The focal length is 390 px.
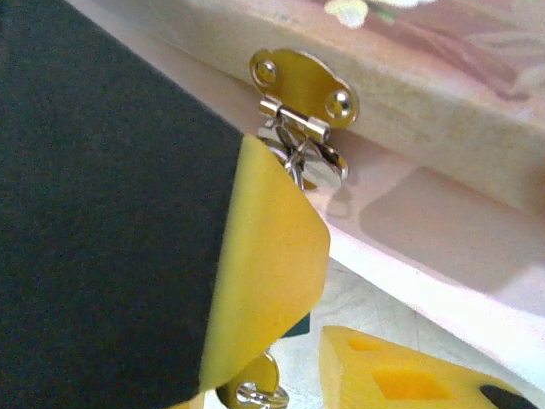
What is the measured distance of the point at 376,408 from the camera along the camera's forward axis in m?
0.060

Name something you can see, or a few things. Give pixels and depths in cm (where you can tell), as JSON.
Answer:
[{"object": "key", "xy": [254, 389]}, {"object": "brass hasp", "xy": [301, 82], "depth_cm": 7.3}]

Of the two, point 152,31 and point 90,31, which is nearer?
point 90,31

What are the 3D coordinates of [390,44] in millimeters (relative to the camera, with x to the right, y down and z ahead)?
(19, -25, 62)

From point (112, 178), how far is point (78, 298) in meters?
0.014

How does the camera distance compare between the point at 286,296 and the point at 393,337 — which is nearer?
the point at 286,296

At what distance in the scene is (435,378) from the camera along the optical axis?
68mm

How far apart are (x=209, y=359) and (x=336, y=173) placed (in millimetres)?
52

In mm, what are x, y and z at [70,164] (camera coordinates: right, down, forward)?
(-22, -4, 41)

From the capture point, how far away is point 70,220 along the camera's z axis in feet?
0.136

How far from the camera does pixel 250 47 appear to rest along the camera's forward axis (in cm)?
7.6

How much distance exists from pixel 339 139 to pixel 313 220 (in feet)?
0.073

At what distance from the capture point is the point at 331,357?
79mm

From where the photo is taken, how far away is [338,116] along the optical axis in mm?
74

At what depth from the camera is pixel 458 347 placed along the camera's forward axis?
0.172 m

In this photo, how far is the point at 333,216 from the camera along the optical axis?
0.109m

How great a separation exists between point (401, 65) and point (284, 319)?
43 mm

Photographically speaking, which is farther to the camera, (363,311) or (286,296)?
(363,311)
